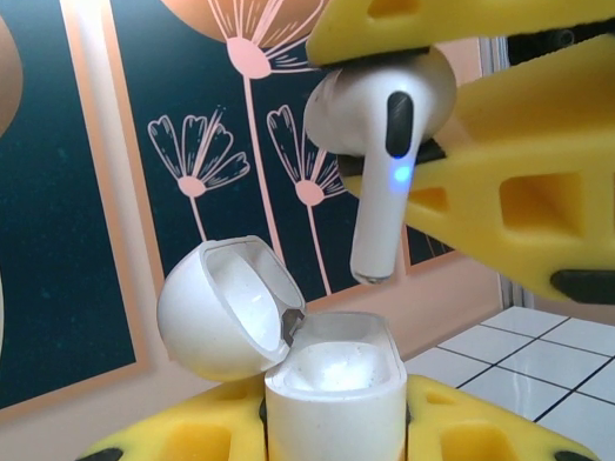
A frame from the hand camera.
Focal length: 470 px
Tell me if the spot at pixel column 144, row 147 is farther away than the spot at pixel column 499, row 212.
(A) Yes (B) No
Answer: (A) Yes
Tell me if the spot at pixel column 232, row 231 is farther away than the spot at pixel column 555, row 166.
(A) No (B) Yes
Answer: (B) Yes
Tell me if the spot at pixel column 547, row 291 is farther away than the spot at pixel column 346, row 261.
(A) No (B) Yes
Answer: (A) No
how far apart the spot at pixel column 555, row 166 and the spot at pixel column 499, row 212
No need to be exact.
Answer: 1 centimeter.
Estimate the distance that separates the spot at pixel column 346, row 261 and the spot at pixel column 144, row 147.
(A) 17 centimeters (B) 29 centimeters
Answer: (B) 29 centimeters
Tell me how far into the scene the spot at pixel column 554, row 385 sits, measured from the camera.
(A) 51 centimeters (B) 26 centimeters (C) 36 centimeters (D) 72 centimeters
Answer: (A) 51 centimeters
